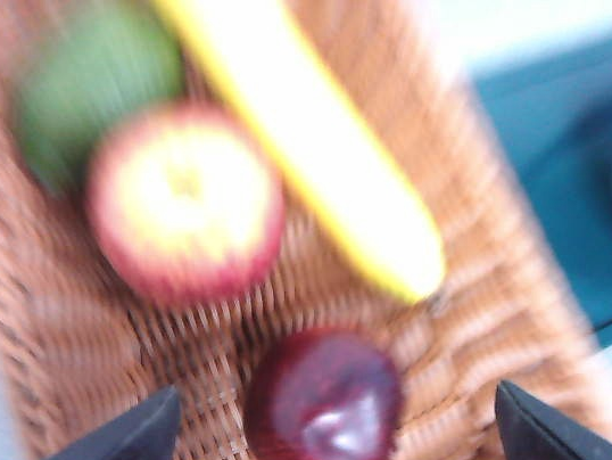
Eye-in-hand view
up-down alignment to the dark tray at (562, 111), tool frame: Up by 2 in
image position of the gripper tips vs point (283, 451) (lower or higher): Higher
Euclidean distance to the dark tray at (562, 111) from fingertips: 10 in
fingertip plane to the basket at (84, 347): 3 in
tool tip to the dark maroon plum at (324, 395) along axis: 2 in
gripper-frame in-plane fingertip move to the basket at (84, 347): Left by 4 in; down by 1 in
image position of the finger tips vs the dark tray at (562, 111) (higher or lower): Lower
